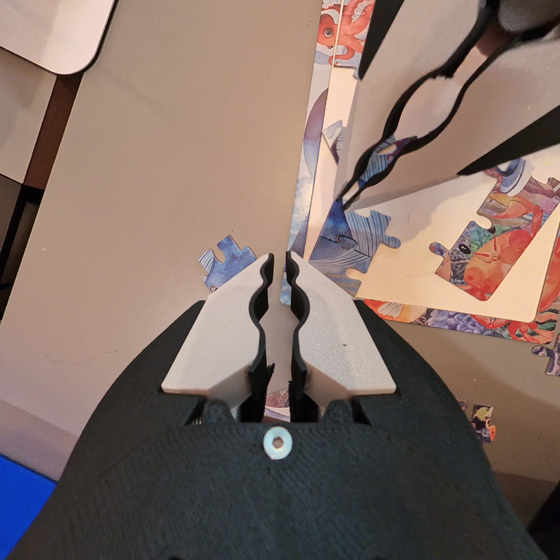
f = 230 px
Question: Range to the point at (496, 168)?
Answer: Estimated at 177 mm.

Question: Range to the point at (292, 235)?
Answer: Estimated at 191 mm.

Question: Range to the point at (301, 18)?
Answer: Estimated at 175 mm.

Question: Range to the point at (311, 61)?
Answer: Estimated at 178 mm.

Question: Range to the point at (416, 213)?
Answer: Estimated at 184 mm.

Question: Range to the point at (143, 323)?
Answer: Estimated at 206 mm.

